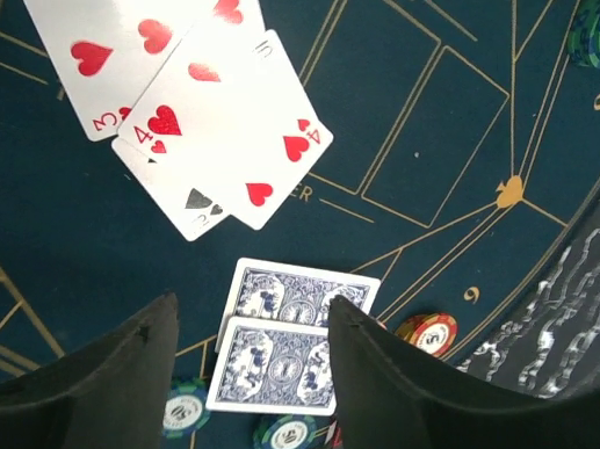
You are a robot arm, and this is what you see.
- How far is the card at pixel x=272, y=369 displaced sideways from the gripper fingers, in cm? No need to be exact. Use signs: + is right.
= 1
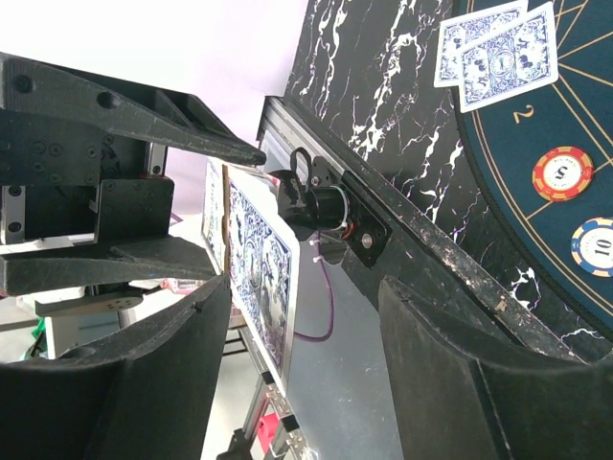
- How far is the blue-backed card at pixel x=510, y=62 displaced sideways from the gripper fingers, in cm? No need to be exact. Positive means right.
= 18
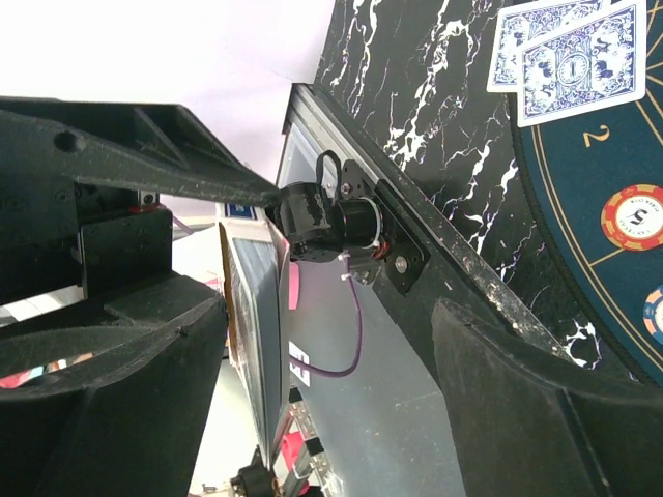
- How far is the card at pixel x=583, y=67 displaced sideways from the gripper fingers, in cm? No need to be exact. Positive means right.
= 17
